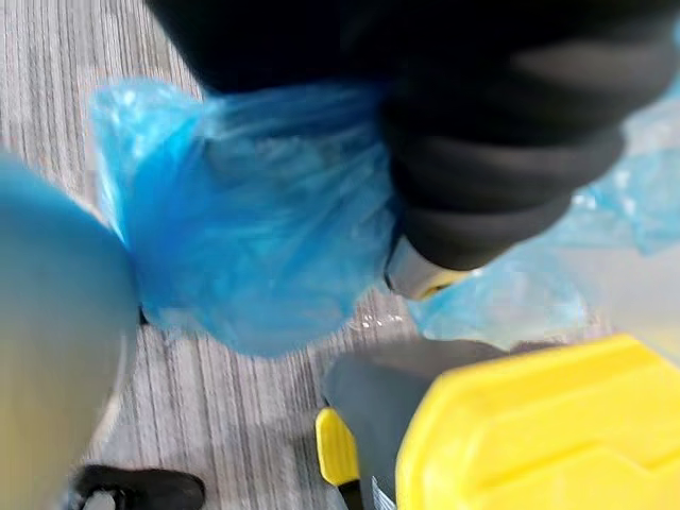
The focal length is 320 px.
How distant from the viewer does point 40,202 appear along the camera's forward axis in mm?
87

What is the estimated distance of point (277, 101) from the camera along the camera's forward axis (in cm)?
7.2

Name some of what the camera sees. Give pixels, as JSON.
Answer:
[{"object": "blue bag", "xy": [255, 224]}, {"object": "yellow lid", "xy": [530, 426]}]

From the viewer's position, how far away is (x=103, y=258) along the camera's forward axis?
99 millimetres

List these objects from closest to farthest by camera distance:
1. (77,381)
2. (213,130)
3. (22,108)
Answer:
1. (213,130)
2. (77,381)
3. (22,108)

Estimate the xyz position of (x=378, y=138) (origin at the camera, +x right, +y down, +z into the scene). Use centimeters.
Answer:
(0.6, -2.9, 7.4)

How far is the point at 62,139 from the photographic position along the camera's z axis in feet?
1.622

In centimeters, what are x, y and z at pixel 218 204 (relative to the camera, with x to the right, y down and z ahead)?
(-3.4, -1.6, 8.3)

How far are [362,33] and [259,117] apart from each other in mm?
30

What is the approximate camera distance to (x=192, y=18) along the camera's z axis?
60mm

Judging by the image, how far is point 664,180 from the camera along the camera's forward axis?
0.359ft

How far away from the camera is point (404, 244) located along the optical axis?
0.279 feet

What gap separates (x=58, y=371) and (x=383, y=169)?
0.357ft

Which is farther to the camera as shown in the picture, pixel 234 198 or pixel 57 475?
pixel 57 475

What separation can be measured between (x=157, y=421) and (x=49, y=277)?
0.516 metres

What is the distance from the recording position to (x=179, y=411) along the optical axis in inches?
19.85

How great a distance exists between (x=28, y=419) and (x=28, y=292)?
37 mm
